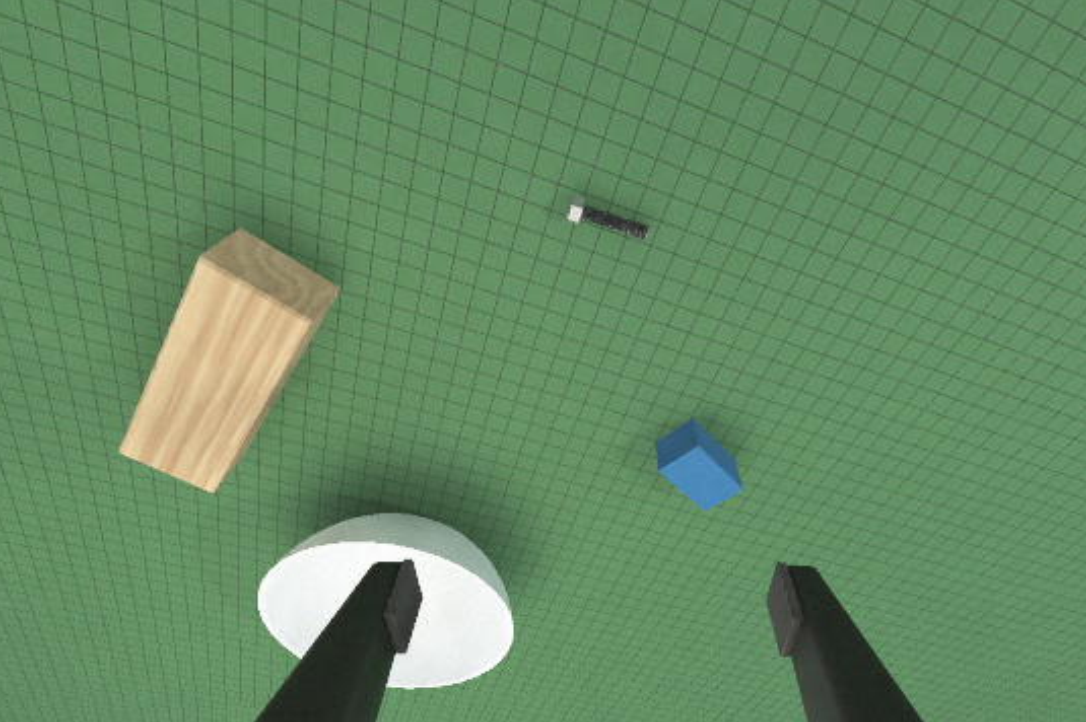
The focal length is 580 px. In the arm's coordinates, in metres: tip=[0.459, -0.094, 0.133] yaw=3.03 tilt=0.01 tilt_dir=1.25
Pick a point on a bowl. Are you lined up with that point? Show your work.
Bowl: pixel (449, 609)
Going straight down, the gripper lands at: (600, 306)
Error right in the image ≈ -0.087 m
Error up in the image ≈ -0.199 m
Image right, in the arm's axes = (cos(yaw), sin(yaw)) = (cos(3.03), sin(3.03)) = (-0.994, 0.111)
Image up, in the arm's axes = (-sin(yaw), cos(yaw)) = (-0.111, -0.994)
Move = error right * image right + error up * image up = -0.087 * (-0.994, 0.111) + (-0.199) * (-0.111, -0.994) = (0.109, 0.188) m
New position = tip + move = (0.459, -0.094) + (0.109, 0.188) = (0.568, 0.094) m
Length of the move = sqrt(0.109^2 + 0.188^2) = 0.217 m
Lined up (within 0.02 m)? 0.217 >= 0.02, so no
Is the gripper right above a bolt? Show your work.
Bolt: pixel (603, 218)
Going straight down, the gripper lands at: (600, 306)
Error right in the image ≈ 0.001 m
Error up in the image ≈ 0.040 m
Image right, in the arm's axes = (cos(yaw), sin(yaw)) = (cos(3.03), sin(3.03)) = (-0.994, 0.111)
Image up, in the arm's axes = (-sin(yaw), cos(yaw)) = (-0.111, -0.994)
Move = error right * image right + error up * image up = 0.001 * (-0.994, 0.111) + 0.040 * (-0.111, -0.994) = (-0.005, -0.040) m
New position = tip + move = (0.459, -0.094) + (-0.005, -0.040) = (0.454, -0.134) m
Length of the move = sqrt((-0.005)^2 + (-0.040)^2) = 0.040 m
Lined up (within 0.02 m)? 0.040 >= 0.02, so no
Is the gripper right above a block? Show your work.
Block: pixel (699, 465)
Going straight down, the gripper lands at: (600, 306)
Error right in the image ≈ 0.047 m
Error up in the image ≈ -0.070 m
Image right, in the arm's axes = (cos(yaw), sin(yaw)) = (cos(3.03), sin(3.03)) = (-0.994, 0.111)
Image up, in the arm's axes = (-sin(yaw), cos(yaw)) = (-0.111, -0.994)
Move = error right * image right + error up * image up = 0.047 * (-0.994, 0.111) + (-0.070) * (-0.111, -0.994) = (-0.039, 0.075) m
New position = tip + move = (0.459, -0.094) + (-0.039, 0.075) = (0.420, -0.019) m
Length of the move = sqrt((-0.039)^2 + 0.075^2) = 0.085 m
Lined up (within 0.02 m)? 0.085 >= 0.02, so no
